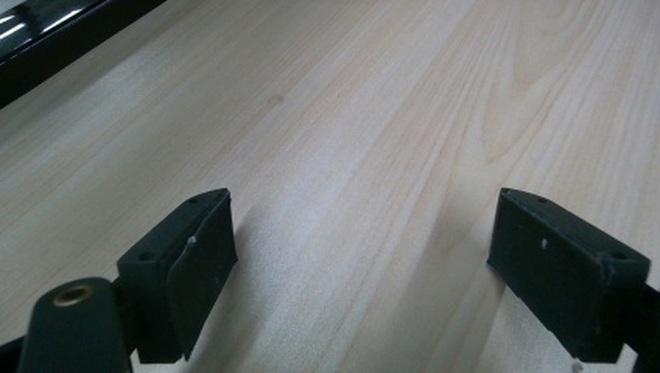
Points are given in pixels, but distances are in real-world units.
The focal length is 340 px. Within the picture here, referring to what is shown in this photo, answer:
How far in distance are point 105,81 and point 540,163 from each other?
171mm

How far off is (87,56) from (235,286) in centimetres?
12.3

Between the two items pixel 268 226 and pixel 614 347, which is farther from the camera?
pixel 268 226

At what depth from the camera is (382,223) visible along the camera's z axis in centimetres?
10.7

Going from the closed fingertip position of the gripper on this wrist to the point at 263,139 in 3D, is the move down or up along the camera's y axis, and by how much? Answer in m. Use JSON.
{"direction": "up", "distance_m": 0.024}

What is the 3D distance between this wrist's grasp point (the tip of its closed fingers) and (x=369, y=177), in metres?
0.010

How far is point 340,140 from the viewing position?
123mm

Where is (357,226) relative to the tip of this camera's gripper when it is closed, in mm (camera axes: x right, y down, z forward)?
(-2, 6, -5)

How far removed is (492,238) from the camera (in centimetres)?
9.7

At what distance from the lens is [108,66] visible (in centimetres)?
14.1

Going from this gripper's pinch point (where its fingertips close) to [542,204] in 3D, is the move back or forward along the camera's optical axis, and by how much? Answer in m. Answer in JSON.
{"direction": "back", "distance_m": 0.036}

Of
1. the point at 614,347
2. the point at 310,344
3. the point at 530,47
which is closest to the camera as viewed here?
the point at 614,347

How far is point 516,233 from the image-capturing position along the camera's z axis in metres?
0.078

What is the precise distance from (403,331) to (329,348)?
0.068 feet

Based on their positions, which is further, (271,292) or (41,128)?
(41,128)

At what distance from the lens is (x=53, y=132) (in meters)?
0.124

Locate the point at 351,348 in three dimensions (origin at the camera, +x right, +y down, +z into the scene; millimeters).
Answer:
(6, 44, 90)

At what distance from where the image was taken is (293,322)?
0.305 ft

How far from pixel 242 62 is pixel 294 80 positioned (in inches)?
0.98

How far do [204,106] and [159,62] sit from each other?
0.111 ft

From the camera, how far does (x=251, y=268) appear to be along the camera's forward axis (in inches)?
3.95

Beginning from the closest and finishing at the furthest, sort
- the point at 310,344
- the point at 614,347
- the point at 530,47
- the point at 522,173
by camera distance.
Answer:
the point at 614,347 → the point at 310,344 → the point at 522,173 → the point at 530,47

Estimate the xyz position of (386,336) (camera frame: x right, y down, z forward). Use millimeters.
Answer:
(16, 41, 91)

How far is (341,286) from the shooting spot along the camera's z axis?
0.098 metres

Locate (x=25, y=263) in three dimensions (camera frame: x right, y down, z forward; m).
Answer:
(-0.091, 0.023, 0.101)

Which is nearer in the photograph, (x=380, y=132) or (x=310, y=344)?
(x=310, y=344)
